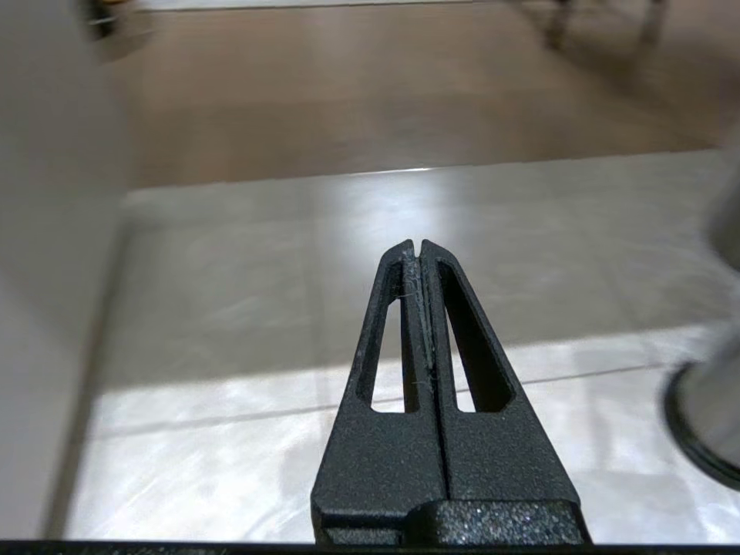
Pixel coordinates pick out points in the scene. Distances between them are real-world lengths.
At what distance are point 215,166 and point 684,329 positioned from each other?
3.579 feet

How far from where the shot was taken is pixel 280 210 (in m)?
1.142

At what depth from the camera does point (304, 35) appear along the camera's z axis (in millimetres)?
1745

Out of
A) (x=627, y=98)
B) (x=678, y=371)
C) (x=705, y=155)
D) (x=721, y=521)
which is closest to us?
(x=721, y=521)

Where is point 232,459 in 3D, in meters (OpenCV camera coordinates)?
(-0.212, 0.279, 0.768)

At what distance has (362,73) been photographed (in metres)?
1.576

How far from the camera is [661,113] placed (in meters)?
1.479

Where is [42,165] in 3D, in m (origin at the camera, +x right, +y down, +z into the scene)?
(-0.441, -0.150, 0.677)

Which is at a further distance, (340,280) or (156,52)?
(156,52)

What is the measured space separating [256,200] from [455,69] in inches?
33.49

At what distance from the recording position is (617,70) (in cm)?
165.3

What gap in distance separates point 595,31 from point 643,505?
5.627 feet

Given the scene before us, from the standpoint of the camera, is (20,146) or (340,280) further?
(340,280)

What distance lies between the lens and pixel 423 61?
1645 mm

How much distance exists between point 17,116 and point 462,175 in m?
0.913

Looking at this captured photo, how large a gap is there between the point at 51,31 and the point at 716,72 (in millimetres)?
1895

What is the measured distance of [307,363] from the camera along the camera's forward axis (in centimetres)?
88.2

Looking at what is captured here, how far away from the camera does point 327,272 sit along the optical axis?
3.359 ft

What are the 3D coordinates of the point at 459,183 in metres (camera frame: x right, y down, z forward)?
(0.215, -0.228, 1.227)

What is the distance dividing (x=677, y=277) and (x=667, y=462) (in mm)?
431

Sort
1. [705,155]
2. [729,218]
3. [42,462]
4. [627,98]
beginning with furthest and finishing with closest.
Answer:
[627,98]
[705,155]
[729,218]
[42,462]

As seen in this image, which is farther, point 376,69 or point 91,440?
point 376,69

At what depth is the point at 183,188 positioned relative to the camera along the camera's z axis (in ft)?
3.869
